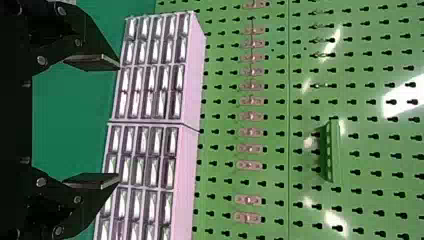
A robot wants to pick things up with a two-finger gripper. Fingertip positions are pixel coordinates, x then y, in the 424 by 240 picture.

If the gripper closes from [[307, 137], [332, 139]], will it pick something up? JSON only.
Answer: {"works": false, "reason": "finger_hits_object"}

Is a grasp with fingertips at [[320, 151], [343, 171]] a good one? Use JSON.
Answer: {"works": true}

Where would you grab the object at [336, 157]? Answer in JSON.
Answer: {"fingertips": [[318, 151], [345, 147]]}

